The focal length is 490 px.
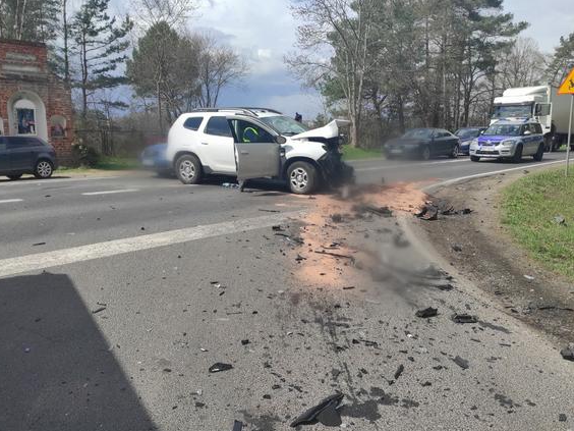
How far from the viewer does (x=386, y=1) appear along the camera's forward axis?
32.3 m

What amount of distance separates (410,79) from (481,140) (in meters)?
16.2

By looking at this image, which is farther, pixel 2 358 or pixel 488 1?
pixel 488 1

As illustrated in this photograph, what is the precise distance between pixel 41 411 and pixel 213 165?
31.7 ft

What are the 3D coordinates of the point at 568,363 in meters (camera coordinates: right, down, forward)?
(2.13, 1.11, 3.69)

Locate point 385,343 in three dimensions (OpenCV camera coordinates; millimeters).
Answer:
(774, 1010, 3875)

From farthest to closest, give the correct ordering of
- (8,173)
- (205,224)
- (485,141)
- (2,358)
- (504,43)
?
(504,43) → (485,141) → (8,173) → (205,224) → (2,358)

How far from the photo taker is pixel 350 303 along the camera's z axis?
184 inches

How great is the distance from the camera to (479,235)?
7.79m

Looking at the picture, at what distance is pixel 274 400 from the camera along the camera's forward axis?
309 centimetres

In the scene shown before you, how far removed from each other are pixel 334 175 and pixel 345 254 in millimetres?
5330

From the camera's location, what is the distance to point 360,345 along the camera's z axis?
3.83 meters

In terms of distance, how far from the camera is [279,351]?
3.71m

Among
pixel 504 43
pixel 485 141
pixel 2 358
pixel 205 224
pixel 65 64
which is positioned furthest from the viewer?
pixel 504 43

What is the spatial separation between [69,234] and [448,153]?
71.5ft

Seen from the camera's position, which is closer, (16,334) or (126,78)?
(16,334)

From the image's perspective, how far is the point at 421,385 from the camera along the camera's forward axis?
3290 millimetres

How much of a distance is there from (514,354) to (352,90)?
31.0 m

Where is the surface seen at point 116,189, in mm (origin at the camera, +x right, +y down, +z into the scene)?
(-4262, -661, 12444)

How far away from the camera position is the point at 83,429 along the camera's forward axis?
276 cm

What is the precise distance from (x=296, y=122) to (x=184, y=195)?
355cm

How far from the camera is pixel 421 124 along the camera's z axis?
133 ft
